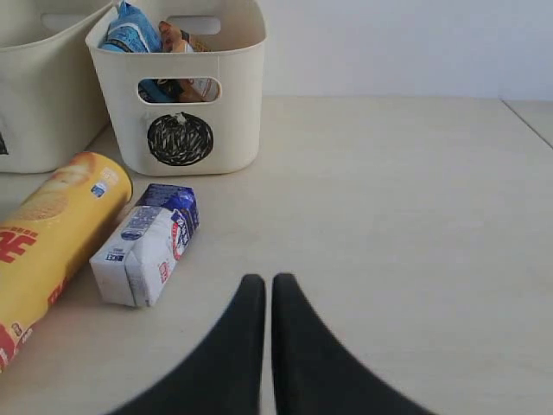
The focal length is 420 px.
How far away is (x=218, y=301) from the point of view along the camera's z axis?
0.338 metres

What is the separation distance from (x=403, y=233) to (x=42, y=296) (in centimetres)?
30.6

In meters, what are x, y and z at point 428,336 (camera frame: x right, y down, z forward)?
(0.112, 0.108, 0.315)

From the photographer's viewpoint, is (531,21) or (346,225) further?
(531,21)

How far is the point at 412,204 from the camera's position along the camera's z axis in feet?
1.464

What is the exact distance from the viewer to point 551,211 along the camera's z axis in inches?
17.32

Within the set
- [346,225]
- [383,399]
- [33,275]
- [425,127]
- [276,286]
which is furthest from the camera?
[425,127]

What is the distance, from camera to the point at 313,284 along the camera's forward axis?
354mm

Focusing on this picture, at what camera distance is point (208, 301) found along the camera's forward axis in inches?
13.30

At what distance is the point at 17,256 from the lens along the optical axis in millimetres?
293

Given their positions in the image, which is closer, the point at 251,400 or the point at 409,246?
the point at 251,400

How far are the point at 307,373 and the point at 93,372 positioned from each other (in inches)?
10.59

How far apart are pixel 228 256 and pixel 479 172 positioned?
0.313 meters

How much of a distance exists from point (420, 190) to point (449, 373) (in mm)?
218

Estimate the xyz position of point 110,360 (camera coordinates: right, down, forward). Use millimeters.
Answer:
(-114, 118, 296)

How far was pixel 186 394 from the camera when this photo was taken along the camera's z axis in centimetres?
6.3

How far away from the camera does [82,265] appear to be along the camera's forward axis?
1.160ft

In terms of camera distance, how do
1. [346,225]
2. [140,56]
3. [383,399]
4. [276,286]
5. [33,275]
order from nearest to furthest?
[383,399] → [276,286] → [33,275] → [140,56] → [346,225]

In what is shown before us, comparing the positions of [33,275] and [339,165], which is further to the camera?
[339,165]

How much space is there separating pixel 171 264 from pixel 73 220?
8.4 centimetres

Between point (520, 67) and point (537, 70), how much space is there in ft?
0.089

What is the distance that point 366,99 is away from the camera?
0.664 m

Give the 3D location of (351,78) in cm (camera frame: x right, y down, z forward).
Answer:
(11.6, -16.9, 65.2)
